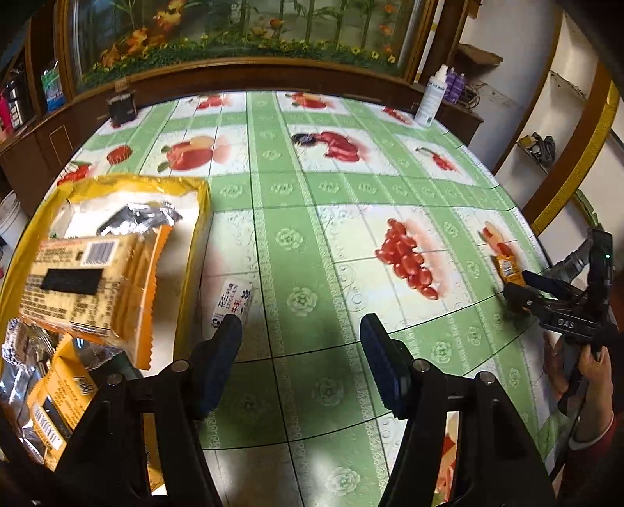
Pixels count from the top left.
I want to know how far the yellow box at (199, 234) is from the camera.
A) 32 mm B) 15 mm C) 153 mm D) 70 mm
C

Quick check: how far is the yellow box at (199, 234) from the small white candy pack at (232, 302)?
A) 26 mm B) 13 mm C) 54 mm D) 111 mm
C

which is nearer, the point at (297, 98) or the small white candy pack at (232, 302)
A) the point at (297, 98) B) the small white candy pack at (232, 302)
B

